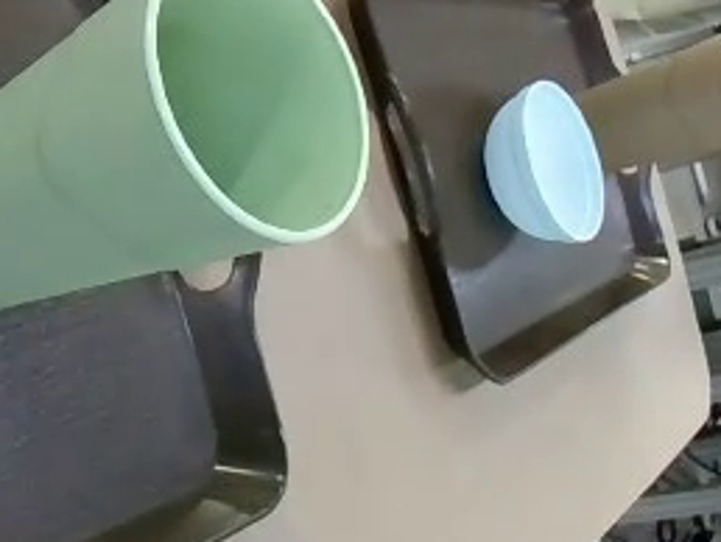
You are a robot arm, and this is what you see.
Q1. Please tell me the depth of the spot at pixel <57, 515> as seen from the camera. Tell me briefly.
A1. In this image, the depth of the spot at pixel <57, 515> is roughly 0.371 m.

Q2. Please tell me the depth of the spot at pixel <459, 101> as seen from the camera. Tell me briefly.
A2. In this image, the depth of the spot at pixel <459, 101> is roughly 0.694 m.

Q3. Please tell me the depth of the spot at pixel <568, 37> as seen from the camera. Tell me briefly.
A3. In this image, the depth of the spot at pixel <568, 37> is roughly 0.894 m.

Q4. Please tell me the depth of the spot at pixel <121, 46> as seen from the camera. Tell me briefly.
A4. In this image, the depth of the spot at pixel <121, 46> is roughly 0.243 m.

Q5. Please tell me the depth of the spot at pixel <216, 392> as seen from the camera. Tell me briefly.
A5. In this image, the depth of the spot at pixel <216, 392> is roughly 0.448 m.

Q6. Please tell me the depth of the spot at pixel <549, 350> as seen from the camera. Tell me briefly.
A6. In this image, the depth of the spot at pixel <549, 350> is roughly 0.677 m.

